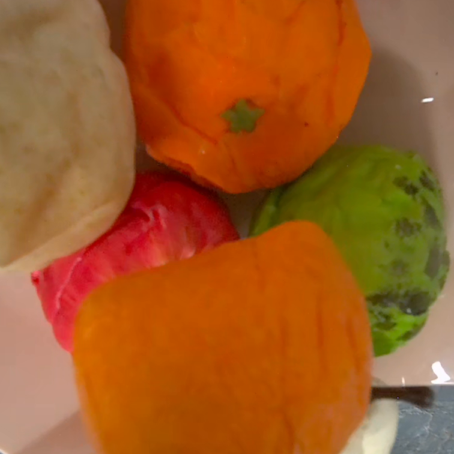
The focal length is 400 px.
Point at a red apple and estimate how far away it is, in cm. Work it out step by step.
Pixel: (174, 220)
Endpoints: (42, 304), (207, 193)
Size in pixels = sqrt((207 - 42)^2 + (304 - 193)^2) = 199 px
True size ≈ 5.4 cm
Distance from the camera = focal length * true size / size in pixels = 400 * 5.4 / 199 = 10.9 cm
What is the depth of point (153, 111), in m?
0.100
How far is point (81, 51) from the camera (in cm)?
7.0
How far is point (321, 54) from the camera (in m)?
0.095
